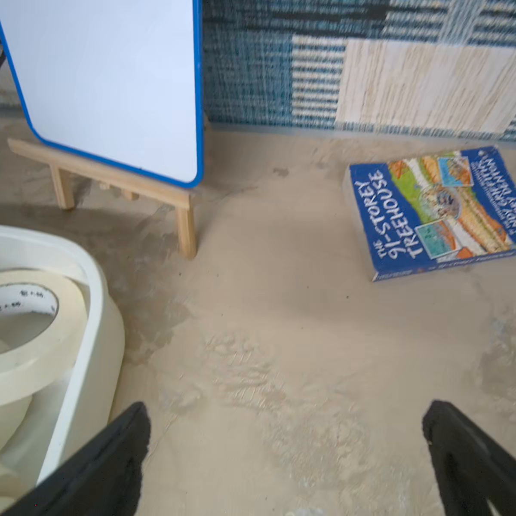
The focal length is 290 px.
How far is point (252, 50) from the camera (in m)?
0.39
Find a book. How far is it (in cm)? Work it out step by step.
Pixel: (440, 210)
Endpoints: (432, 155), (453, 266)
Apparent size = sqrt((453 - 432)^2 + (266 - 155)^2) = 113 px
Physical size ≈ 13.5 cm
Depth = focal length * physical size / apparent size = 290 * 13.5 / 113 = 34.6 cm
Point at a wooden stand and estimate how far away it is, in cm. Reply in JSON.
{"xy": [62, 162], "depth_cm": 29.8}
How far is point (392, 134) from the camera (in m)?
0.46
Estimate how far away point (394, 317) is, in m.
0.31
